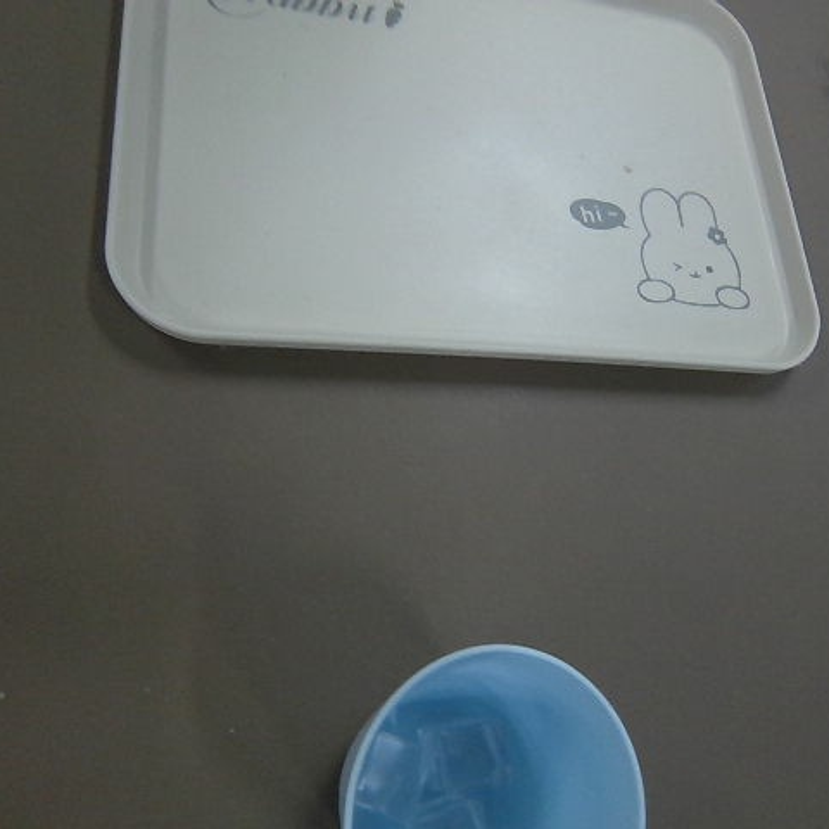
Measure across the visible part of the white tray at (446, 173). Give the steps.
True span: about 33.3 cm
Edge pixels: (109, 186), (786, 186)
Span in the image = 786 - 109 = 677 px
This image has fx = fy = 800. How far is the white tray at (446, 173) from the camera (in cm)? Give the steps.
Distance from the camera = focal length * true span / span in the image = 800 * 33.3 / 677 = 39.4 cm
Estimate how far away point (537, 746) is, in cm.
27.9
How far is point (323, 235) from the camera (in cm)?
34.6
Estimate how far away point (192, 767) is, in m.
0.268
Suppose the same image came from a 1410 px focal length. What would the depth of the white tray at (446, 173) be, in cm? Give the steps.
Distance from the camera = focal length * true span / span in the image = 1410 * 33.3 / 677 = 69.4 cm
